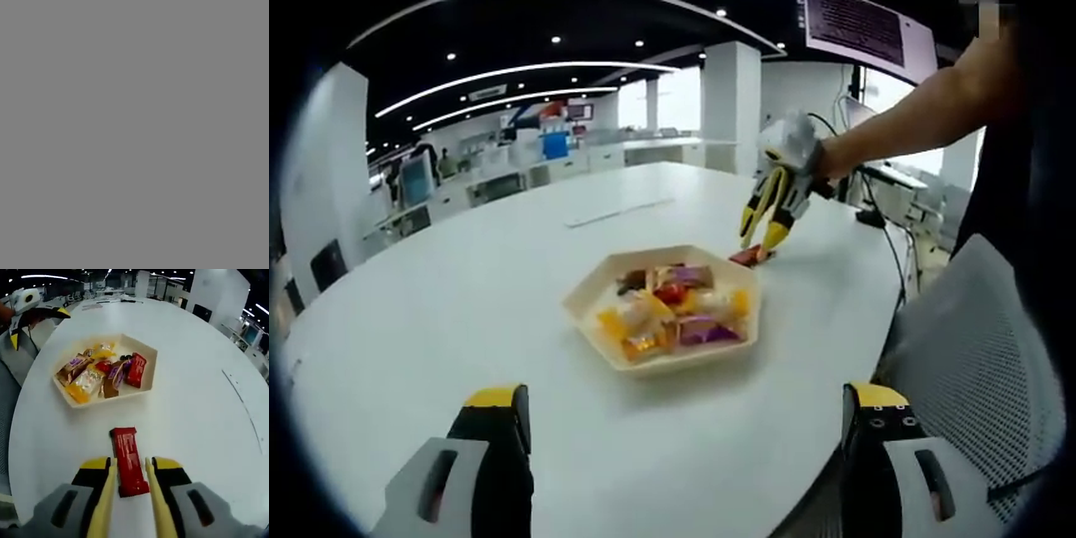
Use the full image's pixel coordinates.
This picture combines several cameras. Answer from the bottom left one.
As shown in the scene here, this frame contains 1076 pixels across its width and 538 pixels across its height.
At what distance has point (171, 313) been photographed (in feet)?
2.130

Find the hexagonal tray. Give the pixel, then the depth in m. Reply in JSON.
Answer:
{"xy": [148, 361], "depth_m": 0.238}

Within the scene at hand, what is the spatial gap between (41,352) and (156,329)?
41.8cm

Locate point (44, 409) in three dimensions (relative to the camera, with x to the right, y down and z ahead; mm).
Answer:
(-162, 10, 168)

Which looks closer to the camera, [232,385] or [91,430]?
[91,430]

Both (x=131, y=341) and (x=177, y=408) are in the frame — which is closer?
(x=177, y=408)

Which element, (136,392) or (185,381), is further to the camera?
(185,381)

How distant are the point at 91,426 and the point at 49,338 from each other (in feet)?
1.409

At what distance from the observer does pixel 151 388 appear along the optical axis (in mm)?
170

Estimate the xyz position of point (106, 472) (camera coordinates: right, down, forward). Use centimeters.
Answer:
(-2.0, 5.0, 7.4)

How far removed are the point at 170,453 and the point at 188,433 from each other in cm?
4.6

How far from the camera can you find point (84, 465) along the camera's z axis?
0.081 m

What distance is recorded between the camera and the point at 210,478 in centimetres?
13.2

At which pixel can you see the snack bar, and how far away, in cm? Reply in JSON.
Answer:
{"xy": [128, 459], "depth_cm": 13.3}

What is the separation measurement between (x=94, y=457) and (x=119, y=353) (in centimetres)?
22.3

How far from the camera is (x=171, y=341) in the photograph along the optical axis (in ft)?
1.126

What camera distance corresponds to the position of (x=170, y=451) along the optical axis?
0.156m

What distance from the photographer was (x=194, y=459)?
0.491 ft

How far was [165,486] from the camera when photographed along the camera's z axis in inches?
2.45
